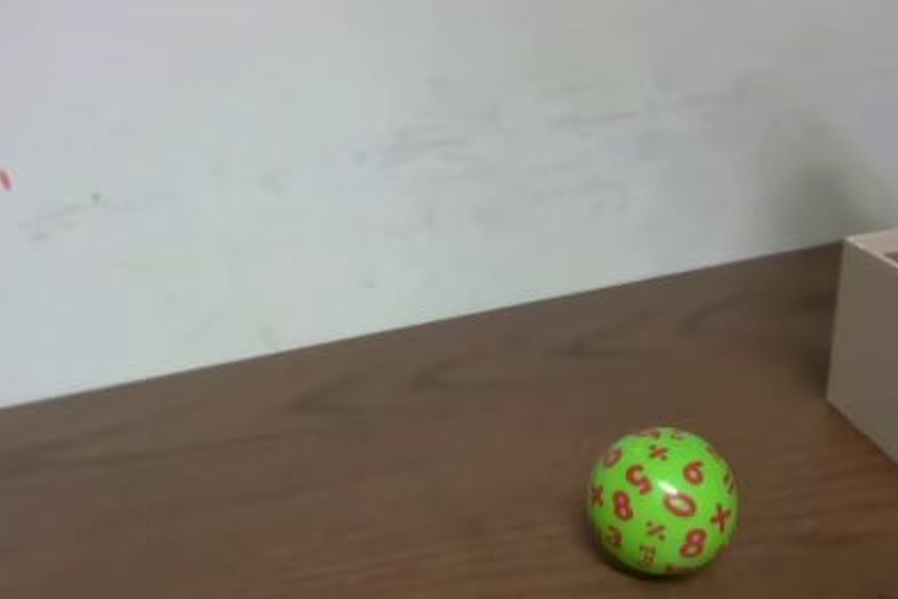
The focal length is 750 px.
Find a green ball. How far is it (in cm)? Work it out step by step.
Pixel: (663, 485)
Edges: (588, 500), (736, 500)
Span in the image = 736 - 588 = 148 px
Real span ≈ 6.3 cm
Depth = focal length · real span / span in the image = 750 · 6.3 / 148 = 31.9 cm
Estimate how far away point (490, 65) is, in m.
0.533
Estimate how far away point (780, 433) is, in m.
0.428
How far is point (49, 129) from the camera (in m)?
0.497
